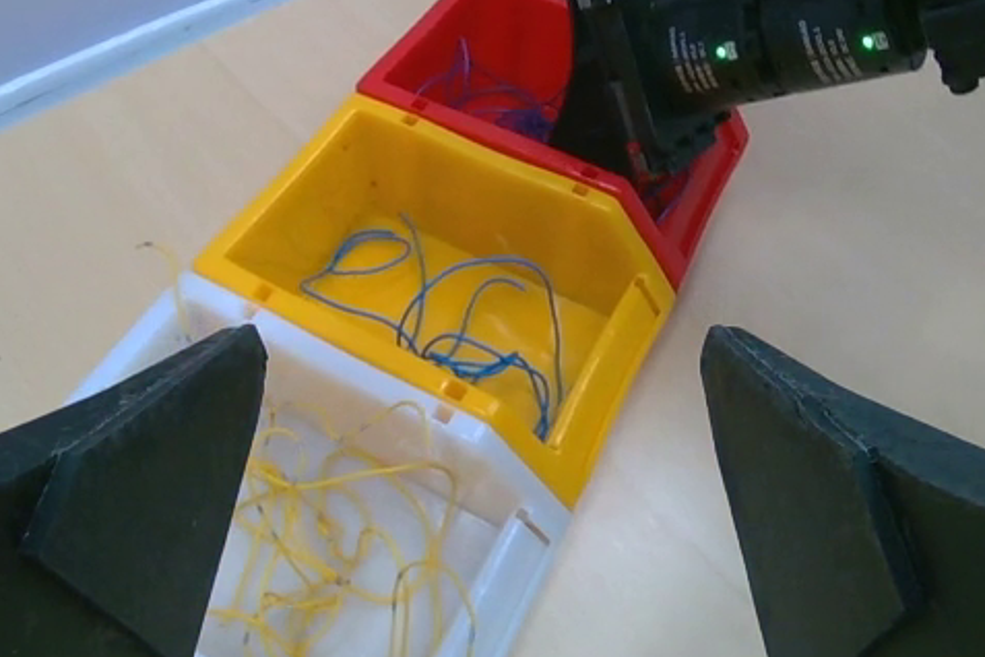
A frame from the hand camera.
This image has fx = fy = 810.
For the log: distance between the yellow bin at (380,168) and the small red plastic bin at (482,65)?
about 11.3 centimetres
Looking at this picture, how long is the yellow bin at (380,168)?
about 18.0 centimetres
Camera-wise, the small red plastic bin at (482,65) or the yellow bin at (380,168), which is closer?
the yellow bin
